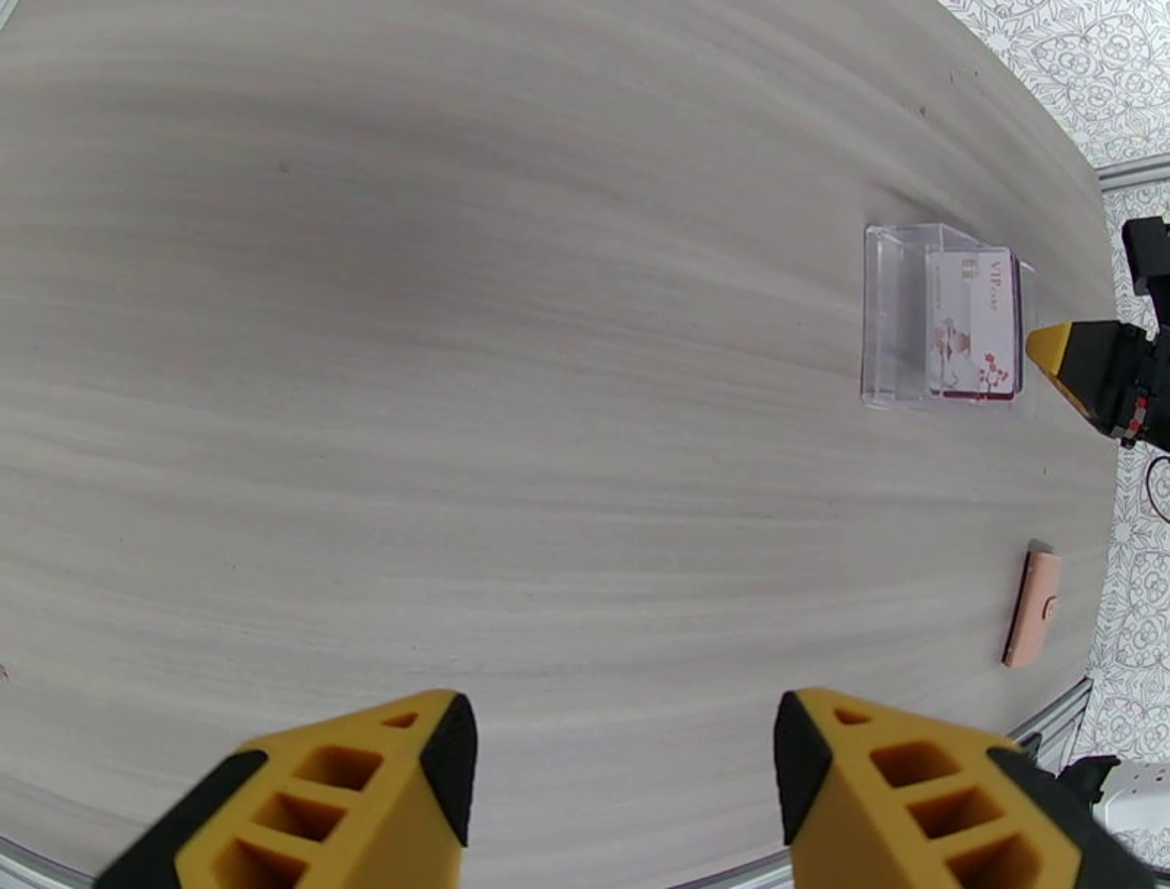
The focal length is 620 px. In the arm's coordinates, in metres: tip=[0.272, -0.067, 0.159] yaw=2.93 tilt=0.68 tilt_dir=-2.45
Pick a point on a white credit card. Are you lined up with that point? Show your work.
White credit card: at (973, 303)
Where the gripper would land, going straight down: (428, 571)
Error right in the picture ≈ 0.297 m
Error up in the picture ≈ 0.135 m
Picture right, in the arm's axes = (cos(yaw), sin(yaw)) = (cos(2.93), sin(2.93)) = (-0.978, 0.210)
Picture up, in the arm's axes = (-sin(yaw), cos(yaw)) = (-0.210, -0.978)
Move = error right × picture right + error up × picture up = 0.297 × (-0.978, 0.210) + 0.135 × (-0.210, -0.978) = (-0.319, -0.070) m
New position = tip + move = (0.272, -0.067) + (-0.319, -0.070) = (-0.047, -0.137) m
Distance to move = √((-0.319)² + (-0.070)²) = 0.327 m
Lined up (within 0.02 m)? 0.327 ≥ 0.02, so no
